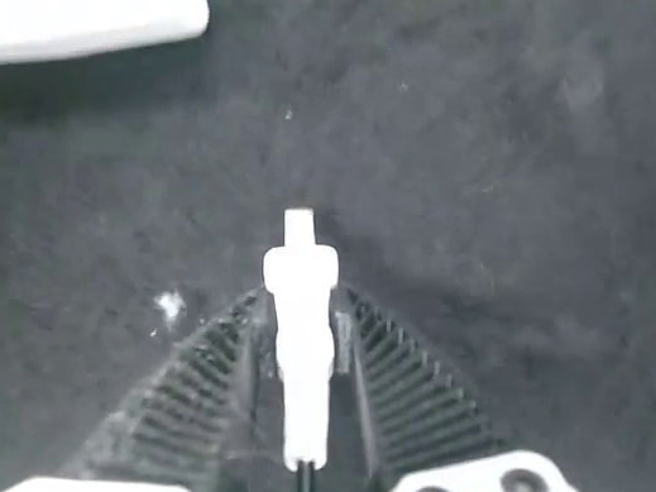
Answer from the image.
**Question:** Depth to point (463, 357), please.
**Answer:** Approx. 13.6 cm.

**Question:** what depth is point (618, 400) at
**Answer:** Approx. 14.2 cm.

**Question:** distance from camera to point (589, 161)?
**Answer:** Approx. 13.4 cm.

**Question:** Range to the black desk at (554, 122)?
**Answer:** Approx. 13.2 cm.

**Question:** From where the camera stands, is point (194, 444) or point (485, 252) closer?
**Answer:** Point (194, 444).

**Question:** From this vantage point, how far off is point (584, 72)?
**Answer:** Approx. 13.1 cm.

